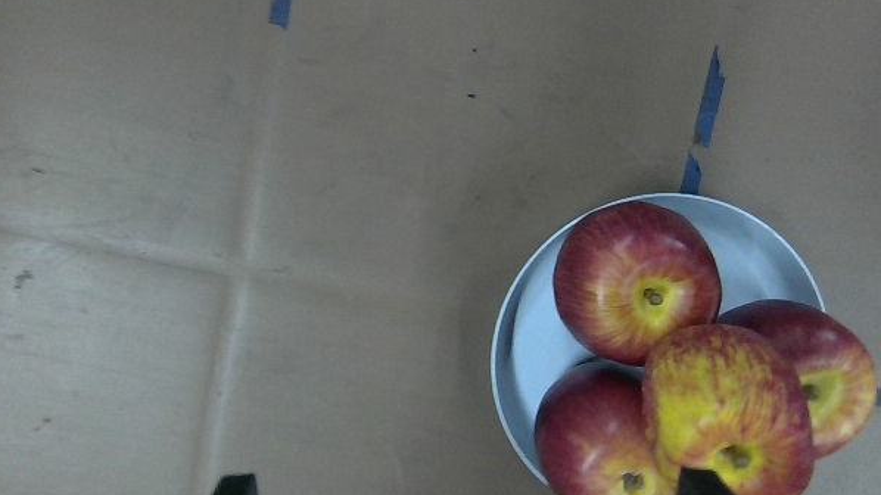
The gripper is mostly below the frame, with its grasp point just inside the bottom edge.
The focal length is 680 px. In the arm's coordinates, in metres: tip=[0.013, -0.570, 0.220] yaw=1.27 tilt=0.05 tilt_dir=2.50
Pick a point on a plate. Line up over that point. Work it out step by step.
Plate: at (535, 349)
Going straight down, the gripper lands at: (430, 326)
Offset right in the image ~ 0.056 m
Offset up in the image ~ -0.013 m
Image right, in the arm's axes = (cos(yaw), sin(yaw)) = (cos(1.27), sin(1.27)) = (0.296, 0.955)
Image up, in the arm's axes = (-sin(yaw), cos(yaw)) = (-0.955, 0.296)
Move = offset right * image right + offset up * image up = 0.056 * (0.296, 0.955) + (-0.013) * (-0.955, 0.296) = (0.029, 0.050) m
Goal = tip + move = (0.013, -0.570) + (0.029, 0.050) = (0.042, -0.520) m
Distance to move = sqrt(0.029**2 + 0.050**2) = 0.058 m
Lined up before the move (within 0.02 m)? 0.058 >= 0.02, so no
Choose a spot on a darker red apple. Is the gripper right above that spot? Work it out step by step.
Darker red apple: at (597, 461)
Going straight down, the gripper lands at: (430, 326)
Offset right in the image ~ 0.074 m
Offset up in the image ~ -0.054 m
Image right, in the arm's axes = (cos(yaw), sin(yaw)) = (cos(1.27), sin(1.27)) = (0.296, 0.955)
Image up, in the arm's axes = (-sin(yaw), cos(yaw)) = (-0.955, 0.296)
Move = offset right * image right + offset up * image up = 0.074 * (0.296, 0.955) + (-0.054) * (-0.955, 0.296) = (0.073, 0.055) m
Goal = tip + move = (0.013, -0.570) + (0.073, 0.055) = (0.086, -0.515) m
Distance to move = sqrt(0.073**2 + 0.055**2) = 0.091 m
Lined up (within 0.02 m)? 0.091 >= 0.02, so no
